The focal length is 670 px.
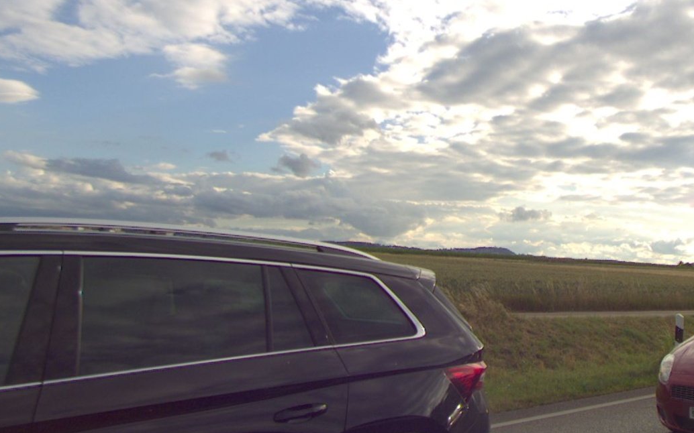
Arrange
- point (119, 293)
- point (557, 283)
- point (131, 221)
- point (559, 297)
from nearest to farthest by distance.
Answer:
point (119, 293) → point (131, 221) → point (559, 297) → point (557, 283)

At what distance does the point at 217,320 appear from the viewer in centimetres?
256

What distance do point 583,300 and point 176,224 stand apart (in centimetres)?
2026

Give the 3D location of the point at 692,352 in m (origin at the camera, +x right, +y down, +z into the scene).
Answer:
(3.17, 1.19, 5.69)

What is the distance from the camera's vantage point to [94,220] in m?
2.48

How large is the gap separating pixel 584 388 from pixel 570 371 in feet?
7.48

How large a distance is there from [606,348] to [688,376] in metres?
8.82

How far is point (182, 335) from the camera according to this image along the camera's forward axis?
2446 millimetres

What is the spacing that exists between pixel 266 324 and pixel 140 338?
45 cm

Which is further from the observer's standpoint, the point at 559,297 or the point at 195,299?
the point at 559,297

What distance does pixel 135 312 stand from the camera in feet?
8.09

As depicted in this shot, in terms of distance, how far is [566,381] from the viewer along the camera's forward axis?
29.6ft

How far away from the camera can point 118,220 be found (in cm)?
249

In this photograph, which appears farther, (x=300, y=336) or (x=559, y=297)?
(x=559, y=297)

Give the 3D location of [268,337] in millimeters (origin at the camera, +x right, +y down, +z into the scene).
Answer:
(-306, 461, 2651)

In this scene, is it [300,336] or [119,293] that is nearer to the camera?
[119,293]

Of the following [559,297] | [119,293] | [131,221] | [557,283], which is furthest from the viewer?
[557,283]

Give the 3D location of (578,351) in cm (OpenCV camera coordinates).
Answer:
(482, 270, 1329)

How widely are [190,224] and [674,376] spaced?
469cm

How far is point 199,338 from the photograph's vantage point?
269 centimetres

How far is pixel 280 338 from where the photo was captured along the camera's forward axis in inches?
107

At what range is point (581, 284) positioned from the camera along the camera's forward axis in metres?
23.4

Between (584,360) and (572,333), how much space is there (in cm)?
191
